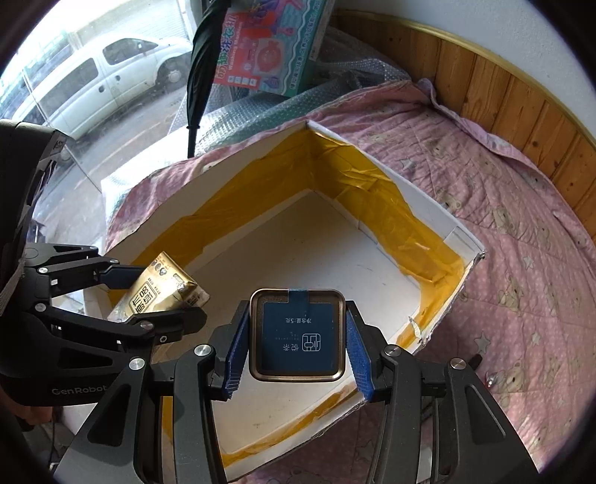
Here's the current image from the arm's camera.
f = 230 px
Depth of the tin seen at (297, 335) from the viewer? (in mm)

105

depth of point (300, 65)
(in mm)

412

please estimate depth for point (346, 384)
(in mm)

196

